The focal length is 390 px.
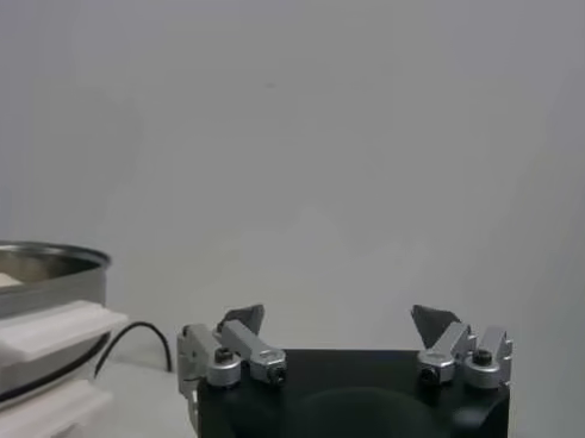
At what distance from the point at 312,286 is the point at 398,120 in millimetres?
261

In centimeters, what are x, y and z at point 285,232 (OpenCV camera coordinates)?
(-0.9, 2.0, 57.8)

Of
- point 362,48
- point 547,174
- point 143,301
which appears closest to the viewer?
point 547,174

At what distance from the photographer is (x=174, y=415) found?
52.2 centimetres

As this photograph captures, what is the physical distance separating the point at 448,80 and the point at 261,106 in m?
0.27

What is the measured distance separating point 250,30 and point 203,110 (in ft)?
0.46

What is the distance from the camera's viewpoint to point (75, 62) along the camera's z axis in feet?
2.34

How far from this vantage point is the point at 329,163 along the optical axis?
555 mm

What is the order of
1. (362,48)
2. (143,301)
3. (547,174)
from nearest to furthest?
(547,174)
(362,48)
(143,301)

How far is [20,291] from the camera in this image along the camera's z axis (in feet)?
0.88

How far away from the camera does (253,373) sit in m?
0.15

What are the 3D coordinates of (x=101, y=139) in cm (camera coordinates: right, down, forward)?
(-32.6, -13.6, 69.3)

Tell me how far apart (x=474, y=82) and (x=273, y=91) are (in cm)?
28.0

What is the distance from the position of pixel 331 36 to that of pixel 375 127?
0.15m

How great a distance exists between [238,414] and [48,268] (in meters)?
0.40

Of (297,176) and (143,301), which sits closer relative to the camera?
(297,176)

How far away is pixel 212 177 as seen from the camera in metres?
0.62

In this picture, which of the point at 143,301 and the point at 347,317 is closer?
the point at 347,317

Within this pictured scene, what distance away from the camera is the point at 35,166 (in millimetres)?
745

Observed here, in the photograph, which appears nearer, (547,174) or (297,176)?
(547,174)

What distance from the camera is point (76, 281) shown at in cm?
30.9

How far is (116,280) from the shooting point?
2.246ft

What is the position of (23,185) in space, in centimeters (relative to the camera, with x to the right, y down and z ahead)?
(-49.6, -6.3, 75.5)
